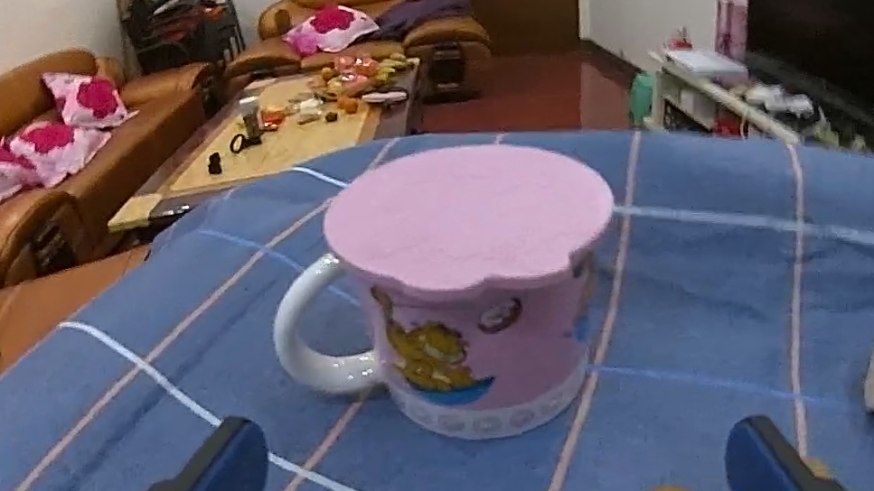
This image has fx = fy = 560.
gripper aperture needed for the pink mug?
Somewhere near 98 millimetres.
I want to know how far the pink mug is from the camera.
169 millimetres or so.
